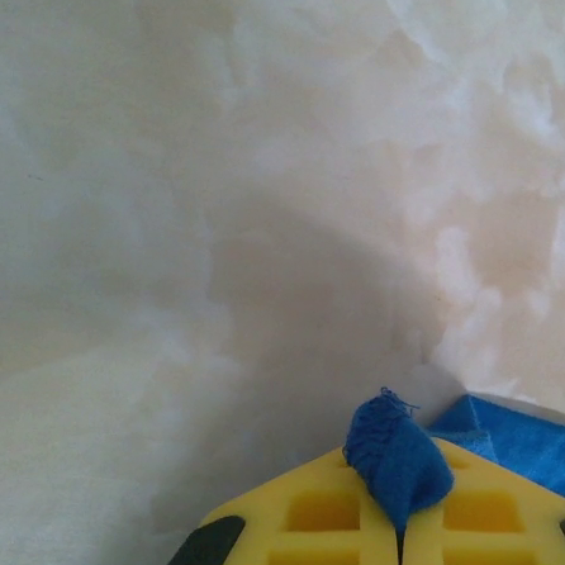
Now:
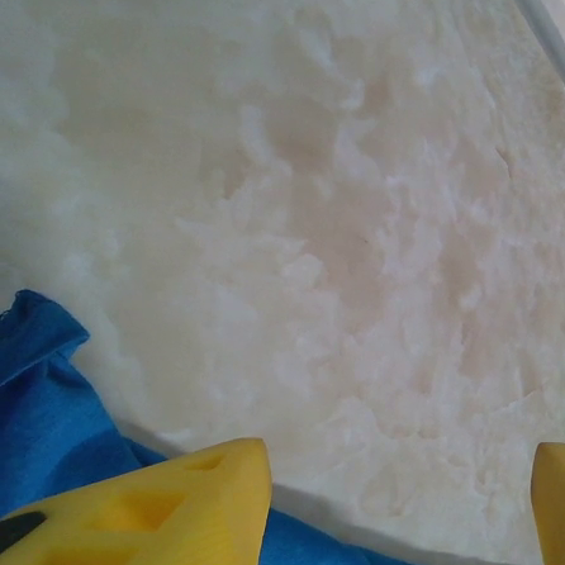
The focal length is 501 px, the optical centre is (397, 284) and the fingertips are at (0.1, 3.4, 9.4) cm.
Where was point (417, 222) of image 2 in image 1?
out of view
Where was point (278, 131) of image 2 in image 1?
[484, 250]
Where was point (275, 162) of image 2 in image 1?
[481, 294]
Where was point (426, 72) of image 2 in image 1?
out of view
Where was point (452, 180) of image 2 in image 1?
out of view
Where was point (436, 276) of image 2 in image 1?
out of view
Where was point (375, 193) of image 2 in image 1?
out of view
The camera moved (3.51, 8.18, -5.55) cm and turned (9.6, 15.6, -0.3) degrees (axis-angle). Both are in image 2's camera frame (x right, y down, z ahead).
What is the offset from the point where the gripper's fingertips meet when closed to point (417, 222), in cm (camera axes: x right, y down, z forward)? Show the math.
In image 1: out of view, so can't triangulate
Estimated depth ≈ 28.2 cm
Right of the camera = (x − centre x) × depth / focal length = (417 − 397) × 28.2 / 501 = 1.1 cm
Down from the camera = (y − centre y) × depth / focal length = (222 − 284) × 28.2 / 501 = -3.5 cm
Offset = (right, down, depth) − fingertips = (1.1, -3.5, 28.2) − (0.1, 3.4, 9.4) = (1.0, -6.9, 18.8) cm
Between the fingers? no
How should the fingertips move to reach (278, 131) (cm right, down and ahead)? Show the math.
In image 1: (484, 250)
Lens distortion: small
Without the rotation = (484, 250) rotated by (-9.6, -15.6, 0.3) degrees = (346, 335)
Disparity in y = 335 − 131 = 204 px
Pixels from centre = 335 − 284 = 51 px
Depth = (focal length × move down − pixels from centre × move ahead) / disparity = (501 × 8.18 − 51 × (-5.55)) / 204 = (4098.18 − (-283.05)) / 204 = 4381.23 / 204 = 21.5 cm
Right of the camera = (x − centre x) × depth / focal length = (278 − 397) × 21.5 / 501 = -5.1 cm
Down from the camera = (y − centre y) × depth / focal length = (131 − 284) × 21.5 / 501 = -6.6 cm
Offset = (right, down, depth) − fingertips = (-5.1, -6.6, 21.5) − (0.1, 3.4, 9.4) = (-5.2, -10.0, 12.1) cm
Between the fingers? no
